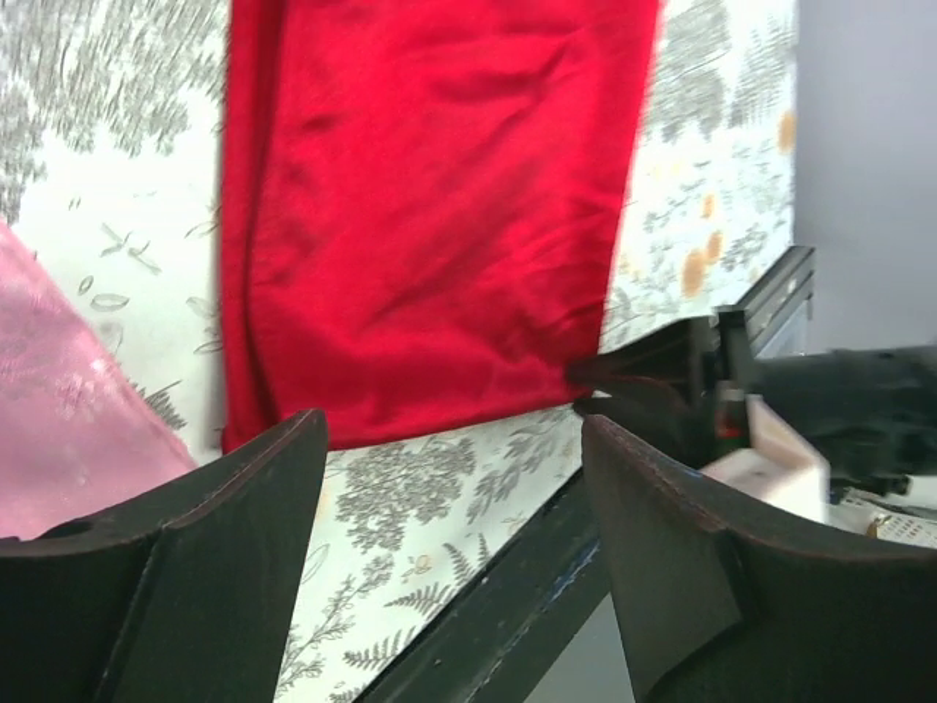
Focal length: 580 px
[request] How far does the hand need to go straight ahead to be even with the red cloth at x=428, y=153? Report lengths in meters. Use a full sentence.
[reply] For the fingertips to be even with the red cloth at x=428, y=153, the arm must advance 0.147 m.
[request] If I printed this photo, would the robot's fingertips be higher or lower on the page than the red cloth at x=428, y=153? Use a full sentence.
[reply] The robot's fingertips are lower in the photo.
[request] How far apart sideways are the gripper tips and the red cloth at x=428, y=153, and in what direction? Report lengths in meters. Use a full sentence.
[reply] The horizontal offset in the image from the tool tip to the red cloth at x=428, y=153 is 0.012 m left.
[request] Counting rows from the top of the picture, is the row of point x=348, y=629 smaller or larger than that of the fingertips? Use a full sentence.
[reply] The row number is larger for point x=348, y=629.
